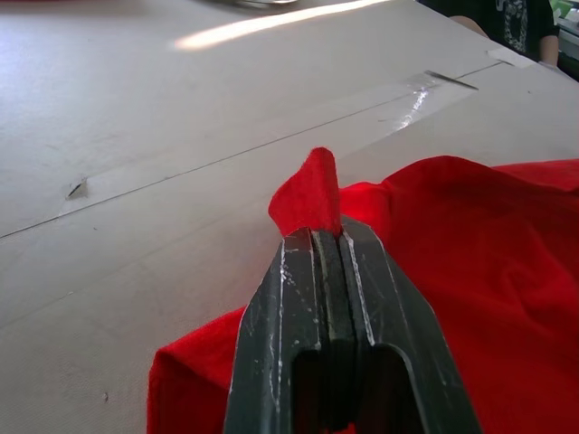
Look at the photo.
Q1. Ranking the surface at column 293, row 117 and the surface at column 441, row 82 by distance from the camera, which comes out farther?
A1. The surface at column 441, row 82

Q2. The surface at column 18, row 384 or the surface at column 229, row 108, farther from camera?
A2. The surface at column 229, row 108

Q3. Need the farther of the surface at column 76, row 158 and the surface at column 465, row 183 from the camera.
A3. The surface at column 465, row 183

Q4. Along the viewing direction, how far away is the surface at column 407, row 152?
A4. About 26.6 centimeters

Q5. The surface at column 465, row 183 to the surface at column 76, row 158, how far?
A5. About 21.8 centimeters

